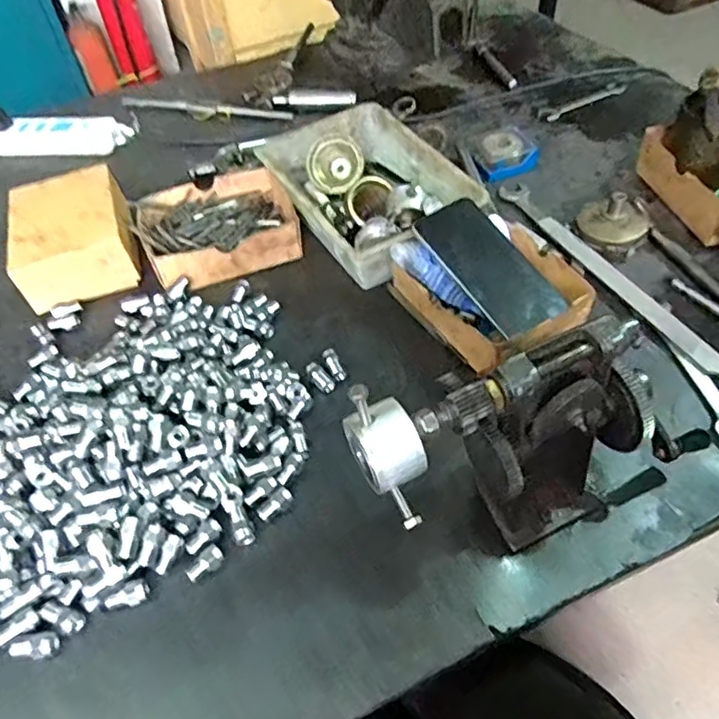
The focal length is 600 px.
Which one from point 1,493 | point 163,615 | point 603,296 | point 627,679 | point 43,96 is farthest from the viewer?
point 43,96

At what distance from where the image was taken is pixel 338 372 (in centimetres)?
57.6

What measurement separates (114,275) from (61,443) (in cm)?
23.9

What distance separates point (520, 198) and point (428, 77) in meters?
0.33

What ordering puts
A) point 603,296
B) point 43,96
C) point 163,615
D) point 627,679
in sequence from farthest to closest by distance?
point 43,96
point 627,679
point 603,296
point 163,615

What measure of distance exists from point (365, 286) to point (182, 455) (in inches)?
10.87

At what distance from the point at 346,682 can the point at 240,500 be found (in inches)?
6.16

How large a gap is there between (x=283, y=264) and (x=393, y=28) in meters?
0.50

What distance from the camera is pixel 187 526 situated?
0.47 m

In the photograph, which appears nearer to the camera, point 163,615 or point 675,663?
point 163,615

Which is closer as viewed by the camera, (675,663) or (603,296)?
(603,296)

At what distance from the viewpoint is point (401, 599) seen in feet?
1.45

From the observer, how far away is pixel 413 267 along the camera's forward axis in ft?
1.94

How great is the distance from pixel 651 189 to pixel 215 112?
62.3cm

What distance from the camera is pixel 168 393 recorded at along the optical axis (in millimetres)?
515

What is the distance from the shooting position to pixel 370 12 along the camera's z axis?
0.95 metres

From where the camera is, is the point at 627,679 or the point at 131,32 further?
the point at 131,32

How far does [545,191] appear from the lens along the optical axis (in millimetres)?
759

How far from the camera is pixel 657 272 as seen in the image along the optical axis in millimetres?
645

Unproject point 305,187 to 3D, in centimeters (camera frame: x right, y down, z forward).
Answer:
(-6.8, -21.5, 75.4)

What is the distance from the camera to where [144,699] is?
0.41m

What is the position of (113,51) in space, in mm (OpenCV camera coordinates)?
(-859, -1076, 2111)

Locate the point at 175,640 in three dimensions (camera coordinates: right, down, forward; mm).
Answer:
(-133, 203, 438)
